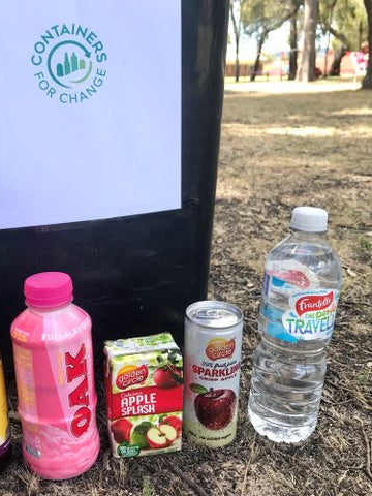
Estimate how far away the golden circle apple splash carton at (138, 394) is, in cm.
47.4
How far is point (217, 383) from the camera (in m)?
0.485
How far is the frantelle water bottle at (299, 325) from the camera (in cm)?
55.0
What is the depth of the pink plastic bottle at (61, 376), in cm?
44.4
